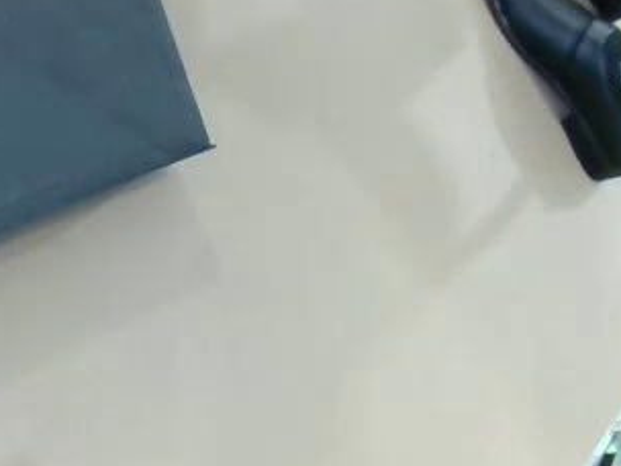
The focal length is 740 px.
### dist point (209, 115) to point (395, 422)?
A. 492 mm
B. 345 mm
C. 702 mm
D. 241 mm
D.

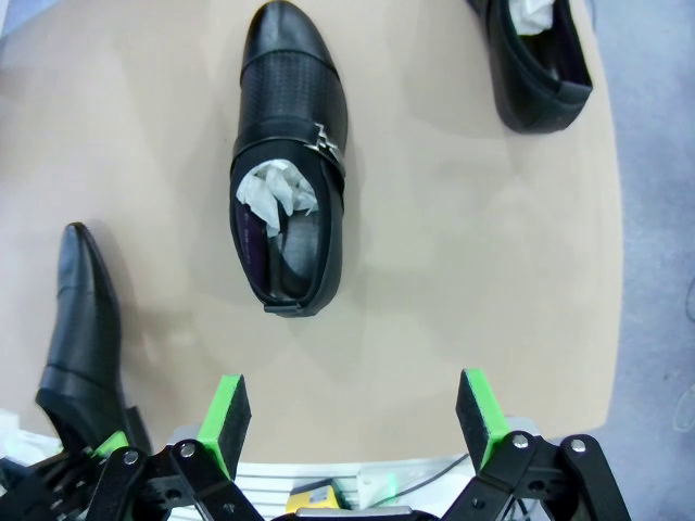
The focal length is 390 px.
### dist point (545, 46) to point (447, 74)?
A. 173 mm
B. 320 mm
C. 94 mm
C.

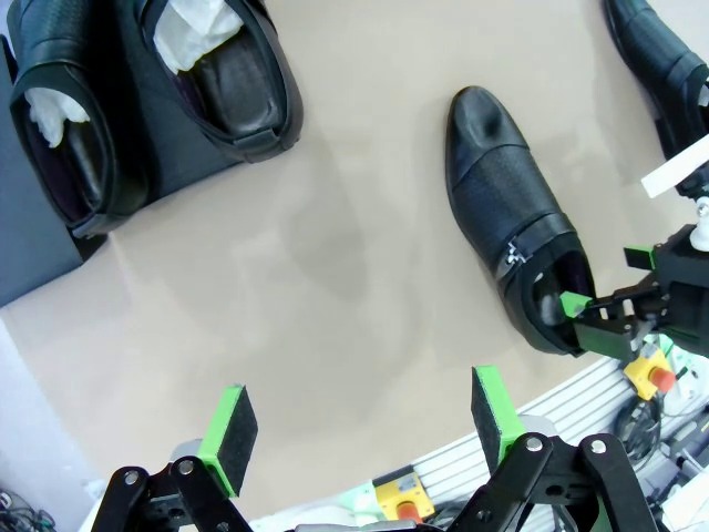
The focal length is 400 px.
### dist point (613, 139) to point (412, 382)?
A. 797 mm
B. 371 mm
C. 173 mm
B.

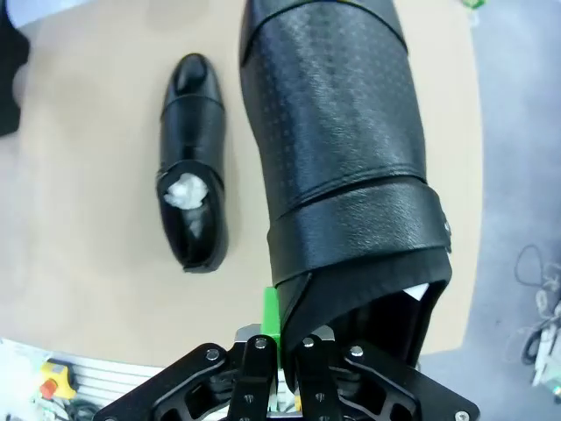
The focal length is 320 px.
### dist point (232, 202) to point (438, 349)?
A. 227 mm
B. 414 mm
B.

